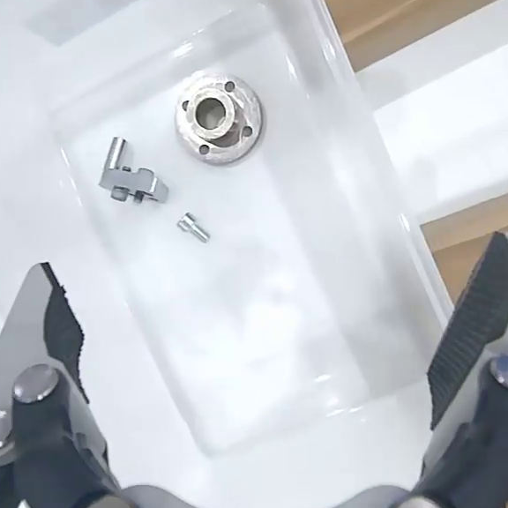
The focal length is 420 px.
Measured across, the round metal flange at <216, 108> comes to 2 in.
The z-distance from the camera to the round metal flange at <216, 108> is 10 in.
